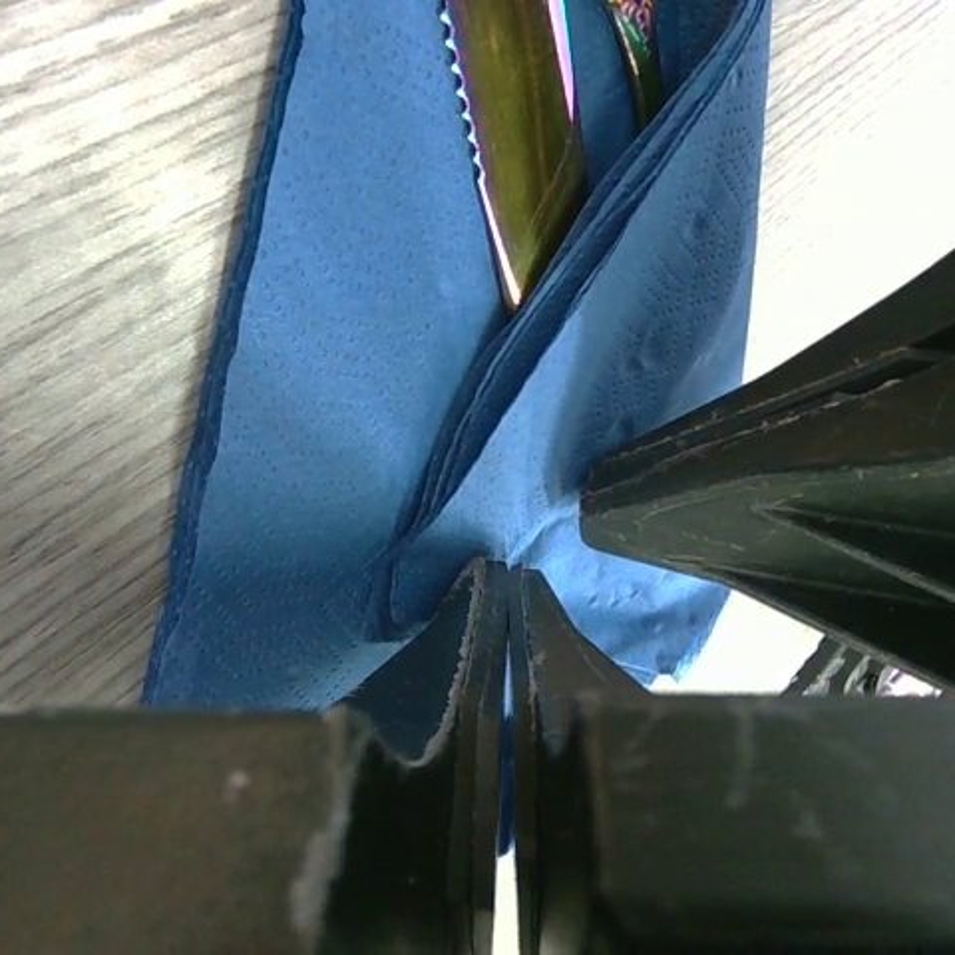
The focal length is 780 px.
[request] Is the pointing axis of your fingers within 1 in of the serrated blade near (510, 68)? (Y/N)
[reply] N
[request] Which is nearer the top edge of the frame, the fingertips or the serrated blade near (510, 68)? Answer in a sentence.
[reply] The serrated blade near (510, 68) is closer to the top edge than the fingertips.
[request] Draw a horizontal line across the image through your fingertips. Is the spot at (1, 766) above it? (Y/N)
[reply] N.
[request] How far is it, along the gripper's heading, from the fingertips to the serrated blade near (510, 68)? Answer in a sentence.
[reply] The forward distance from the fingertips along the approach axis to the serrated blade near (510, 68) is 1.1 in.
